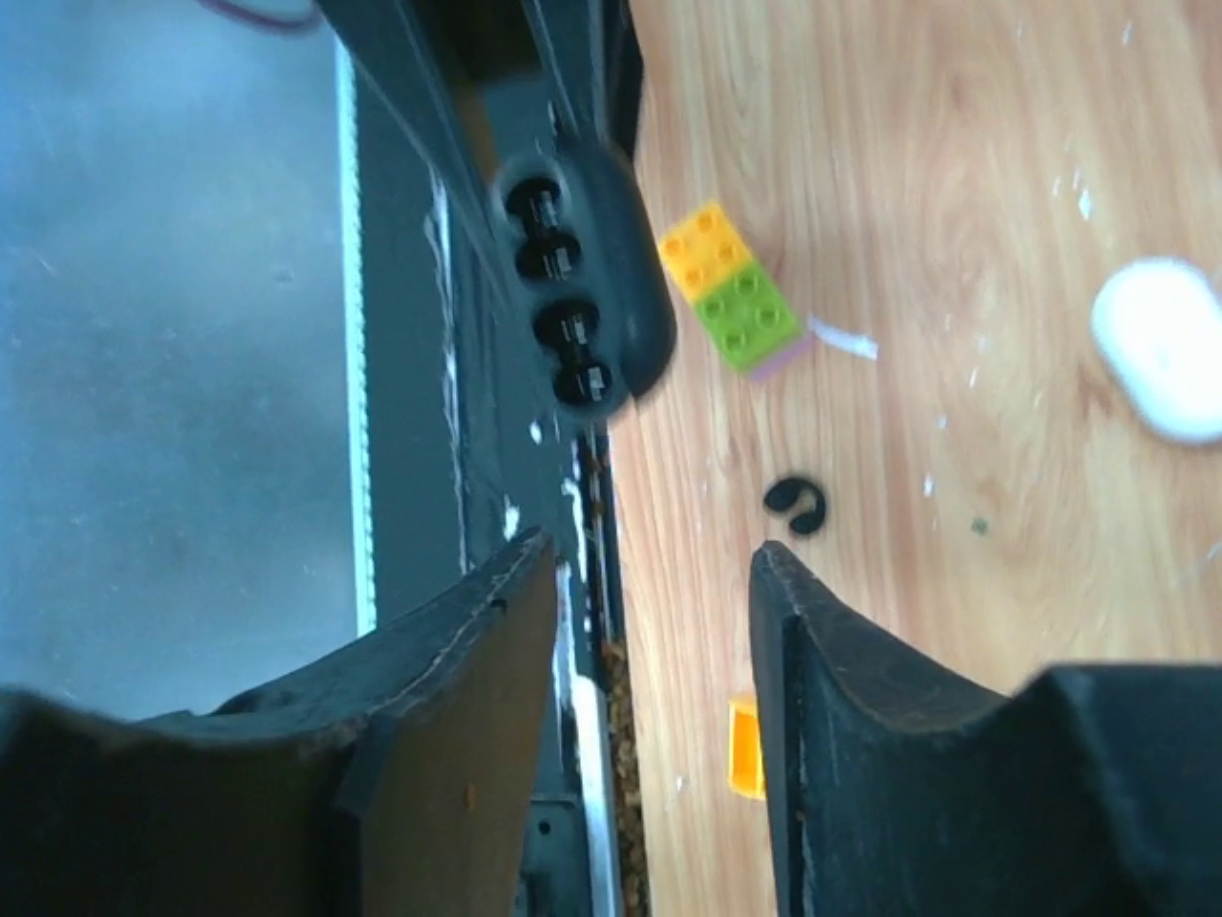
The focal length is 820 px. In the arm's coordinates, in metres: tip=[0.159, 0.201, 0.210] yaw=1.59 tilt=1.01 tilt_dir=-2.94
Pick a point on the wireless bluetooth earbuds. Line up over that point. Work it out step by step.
Wireless bluetooth earbuds: at (791, 495)
Where the gripper would land: (812, 548)
Offset right in the image ≈ -0.008 m
Offset up in the image ≈ 0.021 m
Image right, in the arm's axes = (cos(yaw), sin(yaw)) = (cos(1.59), sin(1.59)) = (-0.019, 1.000)
Image up, in the arm's axes = (-sin(yaw), cos(yaw)) = (-1.000, -0.019)
Move = offset right × image right + offset up × image up = -0.008 × (-0.019, 1.000) + 0.021 × (-1.000, -0.019) = (-0.021, -0.008) m
Goal = tip + move = (0.159, 0.201) + (-0.021, -0.008) = (0.138, 0.193) m
Length of the move = √((-0.021)² + (-0.008)²) = 0.022 m
Lined up already (within 0.02 m)? 0.022 ≥ 0.02, so no
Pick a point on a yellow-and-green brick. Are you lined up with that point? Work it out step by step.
Yellow-and-green brick: at (736, 287)
Where the gripper would land: (812, 548)
Offset right in the image ≈ -0.022 m
Offset up in the image ≈ 0.100 m
Image right, in the arm's axes = (cos(yaw), sin(yaw)) = (cos(1.59), sin(1.59)) = (-0.019, 1.000)
Image up, in the arm's axes = (-sin(yaw), cos(yaw)) = (-1.000, -0.019)
Move = offset right × image right + offset up × image up = -0.022 × (-0.019, 1.000) + 0.100 × (-1.000, -0.019) = (-0.100, -0.024) m
Goal = tip + move = (0.159, 0.201) + (-0.100, -0.024) = (0.059, 0.177) m
Length of the move = √((-0.100)² + (-0.024)²) = 0.103 m
Lined up (within 0.02 m)? 0.103 ≥ 0.02, so no
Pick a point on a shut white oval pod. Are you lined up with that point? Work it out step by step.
Shut white oval pod: at (1177, 350)
Where the gripper would land: (812, 548)
Offset right in the image ≈ 0.132 m
Offset up in the image ≈ 0.067 m
Image right, in the arm's axes = (cos(yaw), sin(yaw)) = (cos(1.59), sin(1.59)) = (-0.019, 1.000)
Image up, in the arm's axes = (-sin(yaw), cos(yaw)) = (-1.000, -0.019)
Move = offset right × image right + offset up × image up = 0.132 × (-0.019, 1.000) + 0.067 × (-1.000, -0.019) = (-0.070, 0.131) m
Goal = tip + move = (0.159, 0.201) + (-0.070, 0.131) = (0.089, 0.332) m
Length of the move = √((-0.070)² + 0.131²) = 0.149 m
Lined up (within 0.02 m)? 0.149 ≥ 0.02, so no
